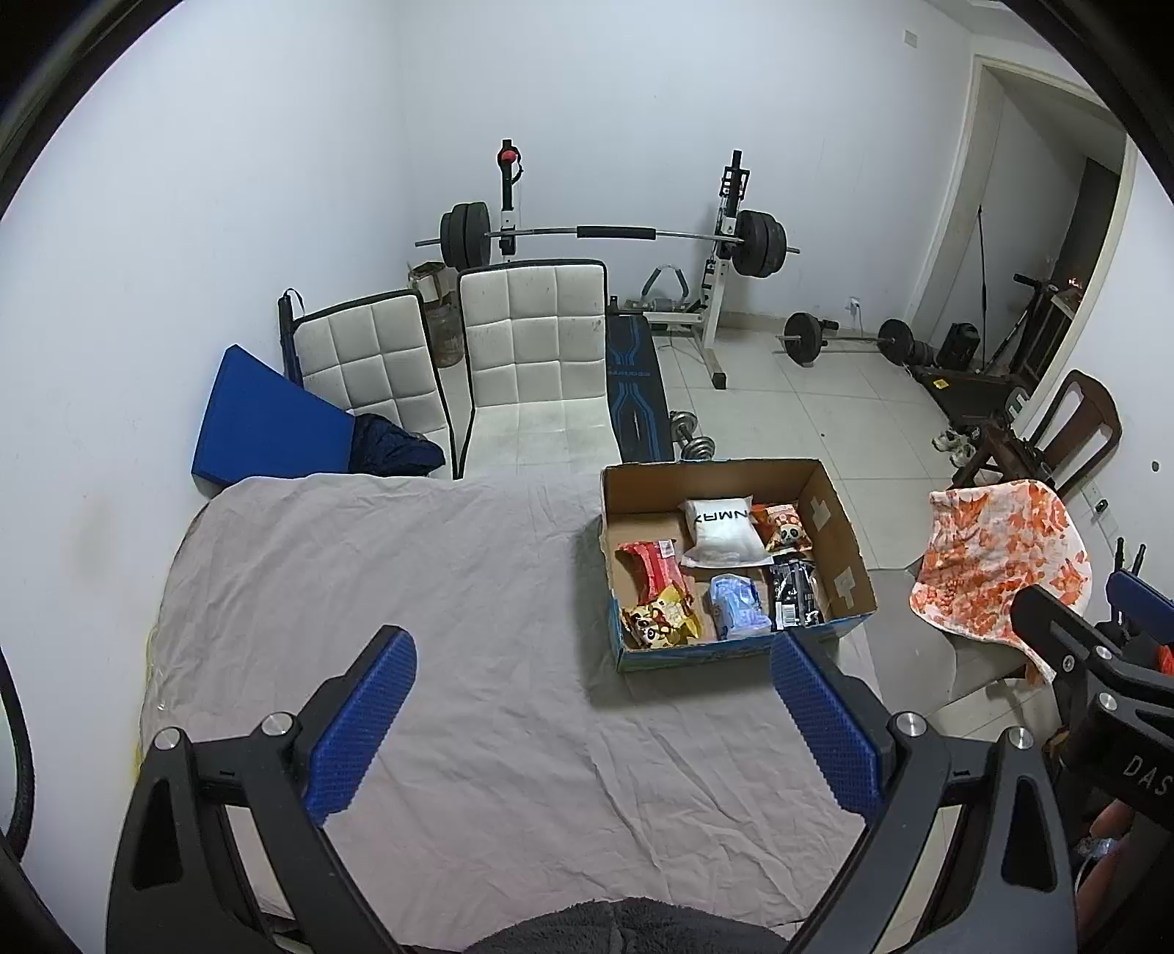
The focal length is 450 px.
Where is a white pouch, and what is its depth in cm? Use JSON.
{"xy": [723, 533], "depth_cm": 59.4}
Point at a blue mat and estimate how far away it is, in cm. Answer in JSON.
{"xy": [263, 432], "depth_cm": 77.3}
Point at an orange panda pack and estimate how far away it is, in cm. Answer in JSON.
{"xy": [784, 528], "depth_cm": 59.9}
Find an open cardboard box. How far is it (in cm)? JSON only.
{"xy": [844, 535], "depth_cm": 55.2}
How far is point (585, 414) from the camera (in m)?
1.28
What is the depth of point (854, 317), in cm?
231.9
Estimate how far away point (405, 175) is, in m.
1.48
